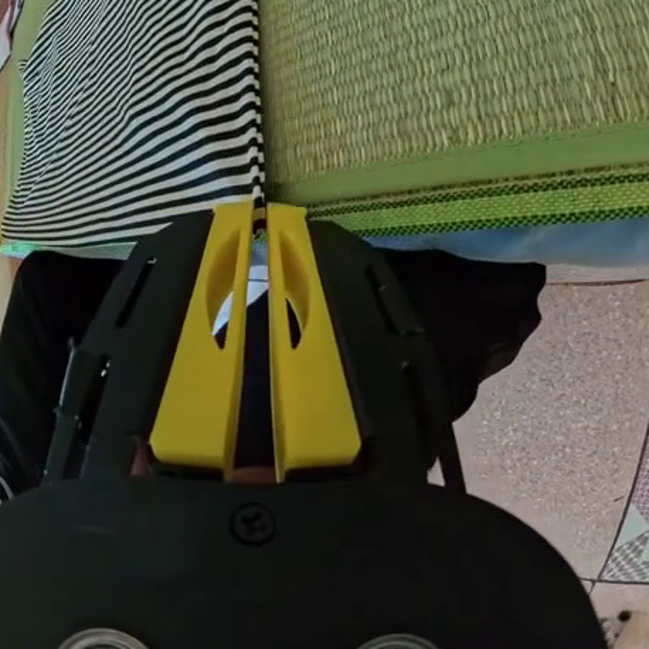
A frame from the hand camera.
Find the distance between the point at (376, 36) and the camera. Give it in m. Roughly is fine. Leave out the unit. 0.16
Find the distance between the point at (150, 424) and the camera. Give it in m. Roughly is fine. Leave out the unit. 0.07
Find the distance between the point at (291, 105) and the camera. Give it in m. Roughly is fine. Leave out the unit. 0.20
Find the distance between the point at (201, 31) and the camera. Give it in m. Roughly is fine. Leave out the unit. 0.21
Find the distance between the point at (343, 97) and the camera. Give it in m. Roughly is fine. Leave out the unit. 0.18
